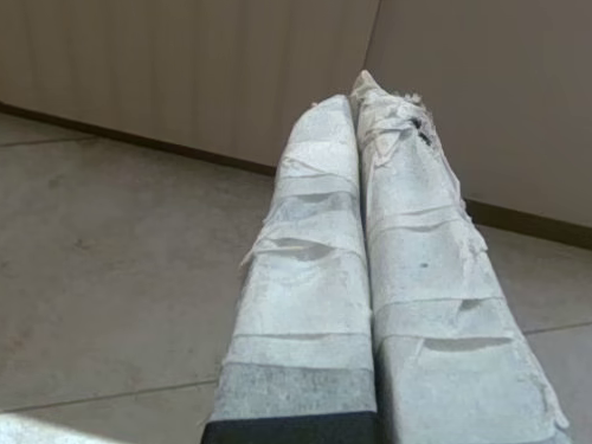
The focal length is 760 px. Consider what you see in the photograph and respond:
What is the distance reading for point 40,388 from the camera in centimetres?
76.2

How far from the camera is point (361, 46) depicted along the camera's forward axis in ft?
2.379

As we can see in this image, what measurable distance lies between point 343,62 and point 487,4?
149 millimetres

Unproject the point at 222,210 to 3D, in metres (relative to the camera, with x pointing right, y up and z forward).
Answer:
(-0.089, 0.015, 0.913)

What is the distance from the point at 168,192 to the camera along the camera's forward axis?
92.1 cm

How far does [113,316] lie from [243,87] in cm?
28.0

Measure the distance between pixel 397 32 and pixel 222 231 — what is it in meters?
0.317

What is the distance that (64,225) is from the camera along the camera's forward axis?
2.871ft

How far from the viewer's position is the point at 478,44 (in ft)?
2.350

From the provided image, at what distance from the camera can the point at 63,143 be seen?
94.3cm

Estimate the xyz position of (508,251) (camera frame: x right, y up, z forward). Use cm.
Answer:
(25.8, -3.5, 93.5)

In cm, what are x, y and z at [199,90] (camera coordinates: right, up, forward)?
(-10.6, 14.4, 82.3)

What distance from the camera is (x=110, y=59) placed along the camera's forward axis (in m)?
0.811

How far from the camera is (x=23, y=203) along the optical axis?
88.8 cm

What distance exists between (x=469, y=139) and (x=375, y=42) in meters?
0.164

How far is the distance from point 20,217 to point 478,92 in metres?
0.529

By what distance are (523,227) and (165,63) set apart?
47.0cm

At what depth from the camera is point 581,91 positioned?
738 mm
